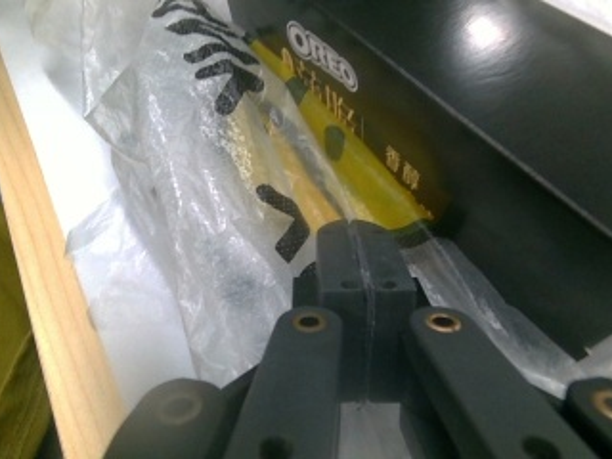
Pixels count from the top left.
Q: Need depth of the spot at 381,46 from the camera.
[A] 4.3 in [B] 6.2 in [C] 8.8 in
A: [A] 4.3 in
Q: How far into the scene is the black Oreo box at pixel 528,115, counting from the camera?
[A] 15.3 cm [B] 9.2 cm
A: [B] 9.2 cm
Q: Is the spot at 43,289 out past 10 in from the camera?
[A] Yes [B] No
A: [B] No
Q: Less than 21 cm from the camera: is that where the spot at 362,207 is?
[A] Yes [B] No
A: [A] Yes
